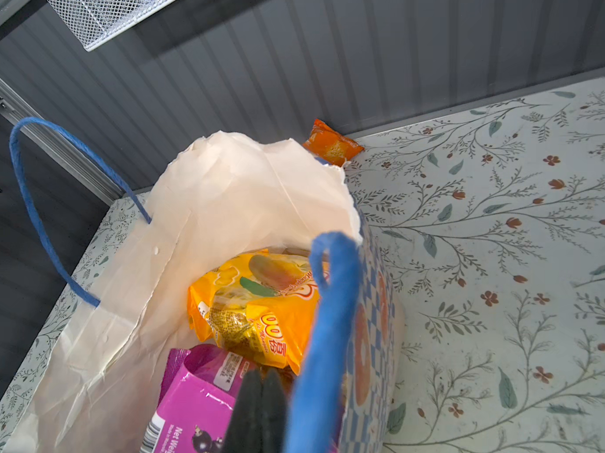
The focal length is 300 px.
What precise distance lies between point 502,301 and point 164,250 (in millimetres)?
375

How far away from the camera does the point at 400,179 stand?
521mm

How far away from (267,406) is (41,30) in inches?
31.05

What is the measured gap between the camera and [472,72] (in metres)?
0.546

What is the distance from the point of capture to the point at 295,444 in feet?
0.219

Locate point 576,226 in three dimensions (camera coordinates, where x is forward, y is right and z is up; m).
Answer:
(0.395, 0.315, 0.001)

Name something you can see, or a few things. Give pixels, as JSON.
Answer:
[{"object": "thin blue cord handle", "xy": [331, 326]}]

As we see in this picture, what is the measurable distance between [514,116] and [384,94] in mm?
205

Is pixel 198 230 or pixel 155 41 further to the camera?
pixel 155 41

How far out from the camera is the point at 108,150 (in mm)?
758

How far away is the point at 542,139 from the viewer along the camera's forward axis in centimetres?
47.2

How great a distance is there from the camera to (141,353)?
0.797 ft

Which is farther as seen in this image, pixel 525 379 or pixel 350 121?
pixel 350 121

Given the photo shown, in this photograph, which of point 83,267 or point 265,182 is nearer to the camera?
point 265,182

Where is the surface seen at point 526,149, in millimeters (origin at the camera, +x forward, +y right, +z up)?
(472, 316, 105)

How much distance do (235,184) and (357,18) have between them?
1.223 feet

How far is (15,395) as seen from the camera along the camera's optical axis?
21.70 inches

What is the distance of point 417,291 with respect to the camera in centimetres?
41.2
